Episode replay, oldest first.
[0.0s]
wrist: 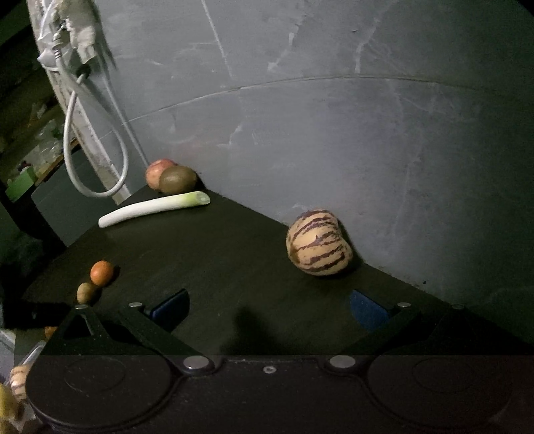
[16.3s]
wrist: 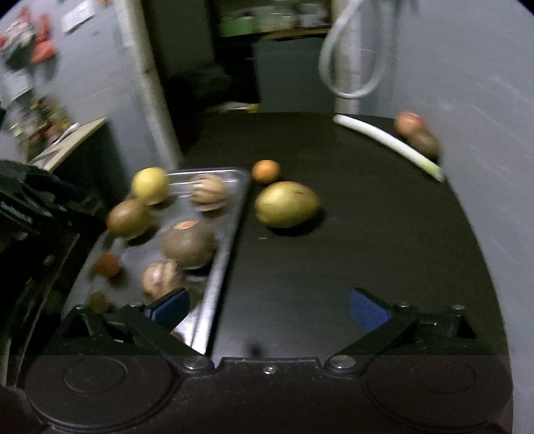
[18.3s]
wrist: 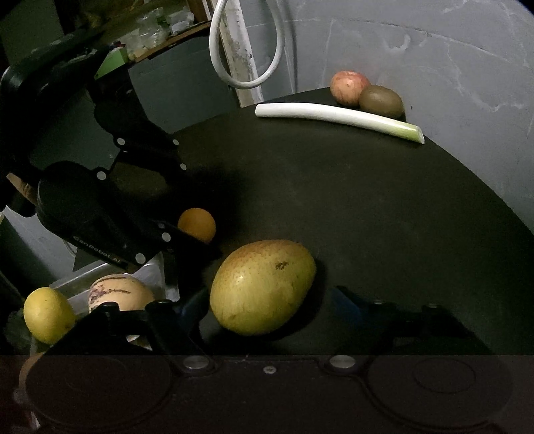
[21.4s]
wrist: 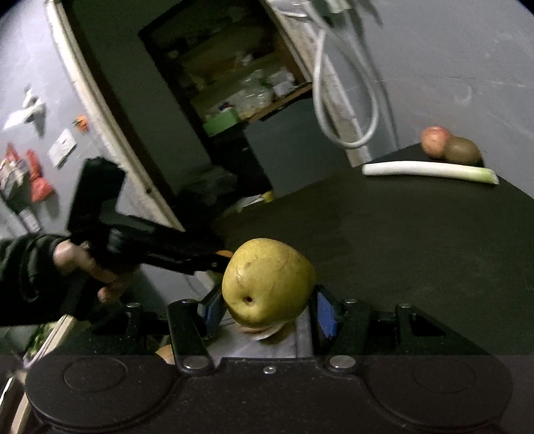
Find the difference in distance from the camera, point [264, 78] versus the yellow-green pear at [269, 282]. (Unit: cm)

approximately 164.4 cm

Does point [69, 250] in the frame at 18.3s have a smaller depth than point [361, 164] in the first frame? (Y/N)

N

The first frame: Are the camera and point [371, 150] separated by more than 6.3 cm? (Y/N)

Y

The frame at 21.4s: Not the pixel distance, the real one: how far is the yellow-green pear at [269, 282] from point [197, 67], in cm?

approximately 217.3 cm

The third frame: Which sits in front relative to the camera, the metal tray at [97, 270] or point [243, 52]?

the metal tray at [97, 270]

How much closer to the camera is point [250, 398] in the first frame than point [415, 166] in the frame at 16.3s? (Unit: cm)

34.0 cm

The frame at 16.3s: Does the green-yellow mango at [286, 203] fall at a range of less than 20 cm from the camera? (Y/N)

N

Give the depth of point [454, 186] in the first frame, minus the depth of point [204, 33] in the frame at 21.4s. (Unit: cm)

-144.0 cm

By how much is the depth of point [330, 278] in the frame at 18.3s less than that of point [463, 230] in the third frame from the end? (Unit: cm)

9.8 cm

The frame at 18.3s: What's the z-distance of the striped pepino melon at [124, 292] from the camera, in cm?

approximately 14.6 cm

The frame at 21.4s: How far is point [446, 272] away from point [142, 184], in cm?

approximately 94.6 cm

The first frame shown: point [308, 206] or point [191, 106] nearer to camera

point [308, 206]

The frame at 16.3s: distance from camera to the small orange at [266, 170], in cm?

approximately 35.4 cm

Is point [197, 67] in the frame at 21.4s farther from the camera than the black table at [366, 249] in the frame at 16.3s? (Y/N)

Y

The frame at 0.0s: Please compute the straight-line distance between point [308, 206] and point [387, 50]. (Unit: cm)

approximately 14.9 cm

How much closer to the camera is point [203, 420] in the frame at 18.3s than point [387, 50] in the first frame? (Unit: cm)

5.1 cm

